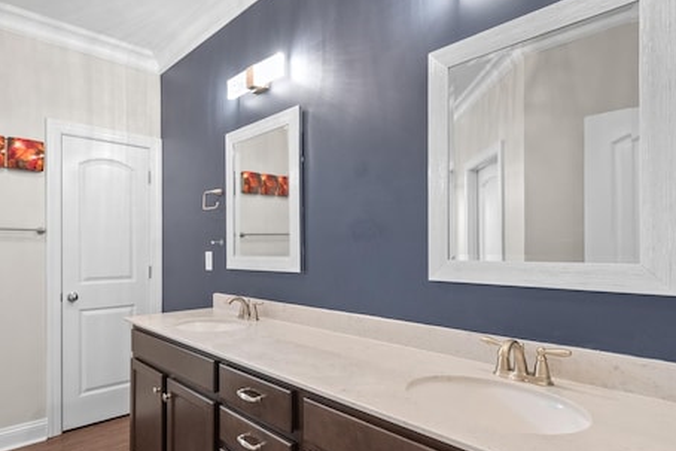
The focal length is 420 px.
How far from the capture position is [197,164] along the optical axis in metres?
2.84

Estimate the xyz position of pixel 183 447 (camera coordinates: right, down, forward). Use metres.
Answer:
(-0.64, 0.92, 1.64)

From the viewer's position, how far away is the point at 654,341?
1.10m

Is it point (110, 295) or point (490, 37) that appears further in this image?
point (110, 295)

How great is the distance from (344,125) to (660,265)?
1.19m

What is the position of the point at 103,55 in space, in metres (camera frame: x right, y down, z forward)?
(-1.70, -1.22, 2.98)

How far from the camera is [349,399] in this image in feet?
3.37

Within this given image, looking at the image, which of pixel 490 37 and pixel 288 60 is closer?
pixel 490 37

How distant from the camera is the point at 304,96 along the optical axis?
6.75 ft

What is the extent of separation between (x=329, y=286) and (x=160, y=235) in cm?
187

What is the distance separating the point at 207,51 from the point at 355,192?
165 cm

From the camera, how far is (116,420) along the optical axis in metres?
2.87

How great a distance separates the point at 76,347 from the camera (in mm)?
2722

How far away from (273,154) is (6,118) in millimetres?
1823

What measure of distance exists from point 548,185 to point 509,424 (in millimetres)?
678

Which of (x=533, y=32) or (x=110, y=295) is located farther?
(x=110, y=295)

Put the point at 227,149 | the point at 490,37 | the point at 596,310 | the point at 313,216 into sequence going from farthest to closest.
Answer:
the point at 227,149 > the point at 313,216 > the point at 490,37 > the point at 596,310

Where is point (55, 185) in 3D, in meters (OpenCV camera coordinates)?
(-1.90, -0.27, 2.70)

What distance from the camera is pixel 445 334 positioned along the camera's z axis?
4.80 ft

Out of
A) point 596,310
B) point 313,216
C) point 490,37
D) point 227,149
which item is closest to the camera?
point 596,310

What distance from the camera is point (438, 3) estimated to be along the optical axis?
157cm

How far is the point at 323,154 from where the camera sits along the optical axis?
1943 mm

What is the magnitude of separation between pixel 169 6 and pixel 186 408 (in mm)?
2356
